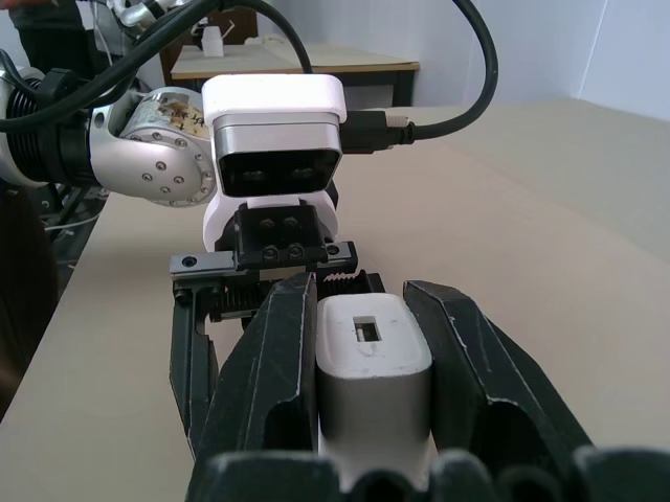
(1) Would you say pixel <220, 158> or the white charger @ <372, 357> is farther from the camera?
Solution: pixel <220, 158>
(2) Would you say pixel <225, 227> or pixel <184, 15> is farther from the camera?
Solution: pixel <225, 227>
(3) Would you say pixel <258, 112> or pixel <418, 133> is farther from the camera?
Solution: pixel <418, 133>
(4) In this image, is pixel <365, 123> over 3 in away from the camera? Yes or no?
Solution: yes
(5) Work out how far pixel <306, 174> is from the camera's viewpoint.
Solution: about 6.0 in
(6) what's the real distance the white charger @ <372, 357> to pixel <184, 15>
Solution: about 5.4 in
